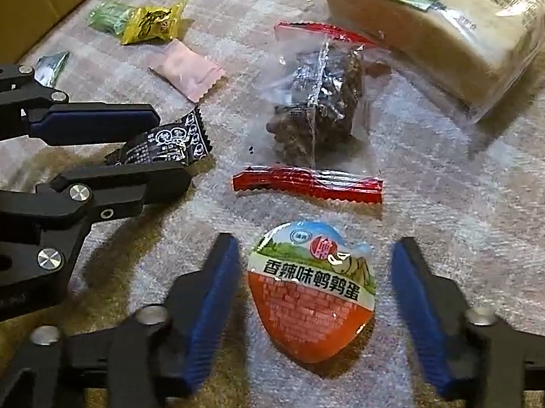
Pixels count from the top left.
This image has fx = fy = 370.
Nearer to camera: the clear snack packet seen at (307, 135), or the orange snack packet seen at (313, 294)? The orange snack packet
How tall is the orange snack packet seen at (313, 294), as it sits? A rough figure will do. 18 mm
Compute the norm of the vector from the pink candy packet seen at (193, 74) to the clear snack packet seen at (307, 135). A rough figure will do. 77 mm
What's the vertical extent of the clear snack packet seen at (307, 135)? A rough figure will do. 26 mm
